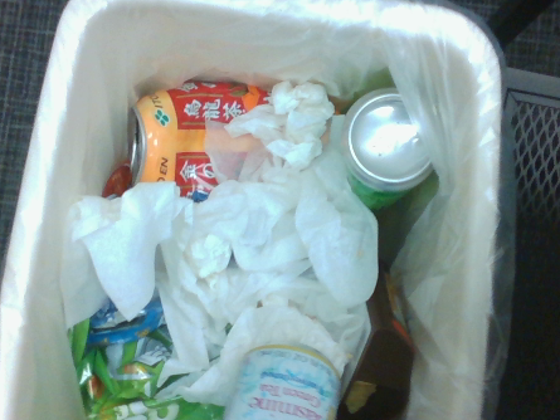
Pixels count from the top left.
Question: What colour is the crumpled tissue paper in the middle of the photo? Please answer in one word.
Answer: White

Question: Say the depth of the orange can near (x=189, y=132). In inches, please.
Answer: 18.4 inches

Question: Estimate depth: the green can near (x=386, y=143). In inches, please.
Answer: 16.0 inches

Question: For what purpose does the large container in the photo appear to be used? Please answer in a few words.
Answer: Collecting rubbish

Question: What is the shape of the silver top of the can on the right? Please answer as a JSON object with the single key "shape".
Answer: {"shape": "round"}

